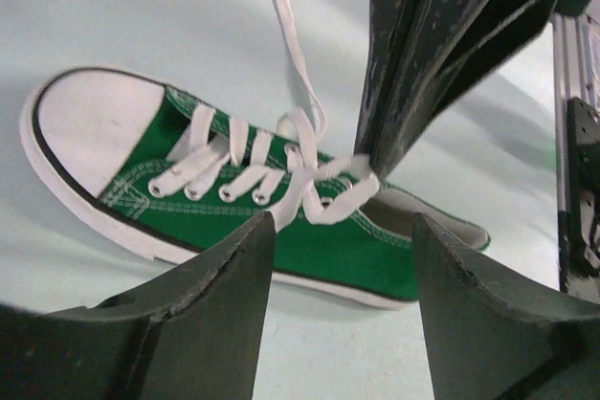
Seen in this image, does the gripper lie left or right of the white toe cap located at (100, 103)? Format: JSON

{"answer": "right"}

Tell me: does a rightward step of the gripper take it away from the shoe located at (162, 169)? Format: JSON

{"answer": true}

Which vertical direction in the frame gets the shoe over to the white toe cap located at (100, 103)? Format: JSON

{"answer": "up"}

